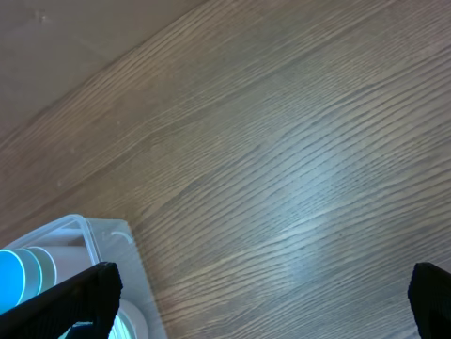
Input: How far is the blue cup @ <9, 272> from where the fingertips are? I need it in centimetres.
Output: 41.3 cm
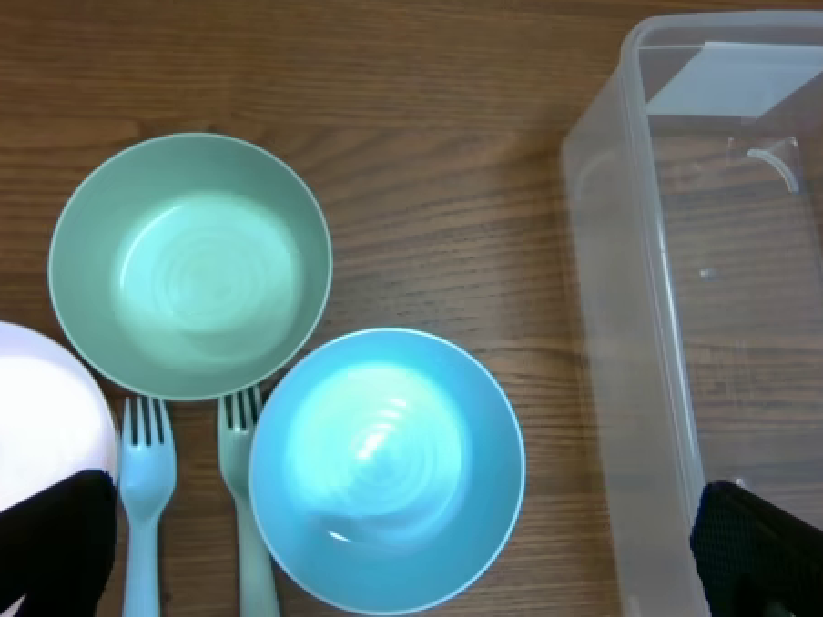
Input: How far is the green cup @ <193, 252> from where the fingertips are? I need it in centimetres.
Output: 23.9 cm
